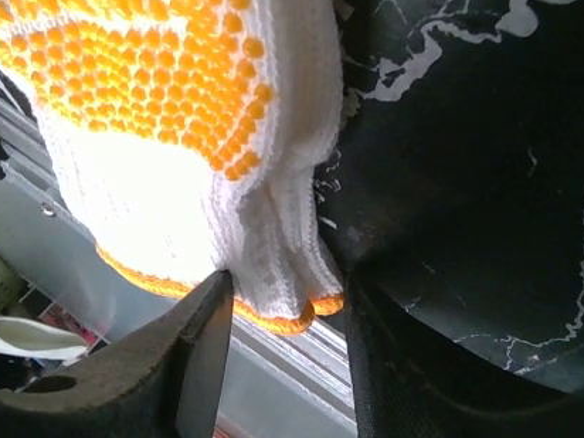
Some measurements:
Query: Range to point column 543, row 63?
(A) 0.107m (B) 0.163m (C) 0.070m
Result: (C) 0.070m
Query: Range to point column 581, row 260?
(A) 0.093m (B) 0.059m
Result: (A) 0.093m
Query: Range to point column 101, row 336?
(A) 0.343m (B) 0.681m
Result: (B) 0.681m
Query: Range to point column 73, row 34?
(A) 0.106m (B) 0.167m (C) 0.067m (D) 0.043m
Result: (A) 0.106m
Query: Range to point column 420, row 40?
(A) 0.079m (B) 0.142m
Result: (A) 0.079m
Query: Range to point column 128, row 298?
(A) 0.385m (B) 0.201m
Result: (A) 0.385m
